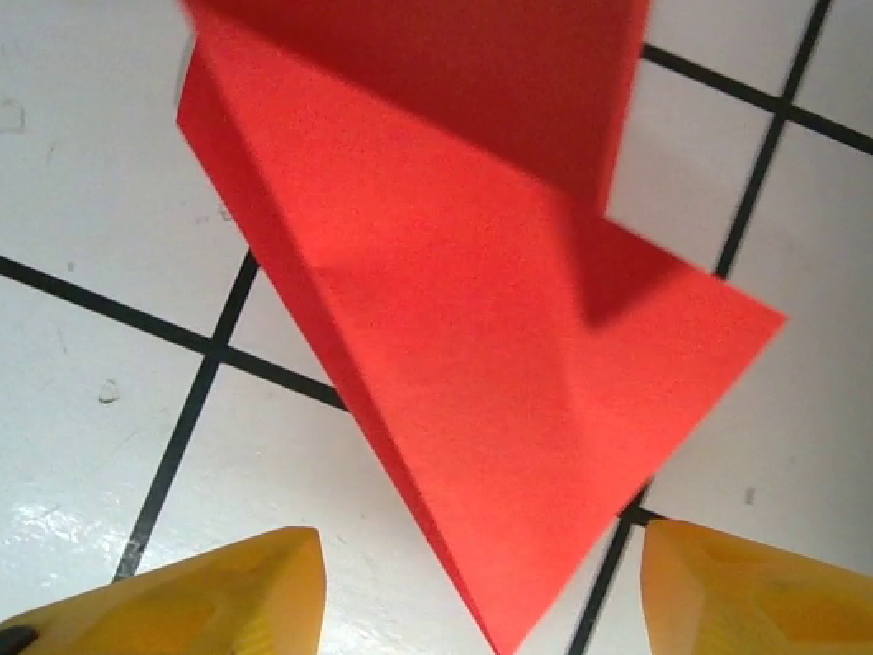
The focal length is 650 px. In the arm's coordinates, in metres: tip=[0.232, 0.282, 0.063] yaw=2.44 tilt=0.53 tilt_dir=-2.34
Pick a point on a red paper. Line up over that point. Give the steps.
Red paper: pixel (406, 94)
Spot straight below the gripper: (472, 504)
Error right in the picture ~ -0.012 m
Error up in the picture ~ 0.089 m
Picture right, in the arm's axes = (cos(yaw), sin(yaw)) = (cos(2.44), sin(2.44)) = (-0.764, 0.645)
Picture up, in the arm's axes = (-sin(yaw), cos(yaw)) = (-0.645, -0.764)
Move = error right * picture right + error up * picture up = -0.012 * (-0.764, 0.645) + 0.089 * (-0.645, -0.764) = (-0.048, -0.076) m
Goal = tip + move = (0.232, 0.282) + (-0.048, -0.076) = (0.184, 0.206) m
Length of the move = sqrt((-0.048)**2 + (-0.076)**2) = 0.090 m
Already lined up (within 0.02 m)? 0.090 >= 0.02, so no
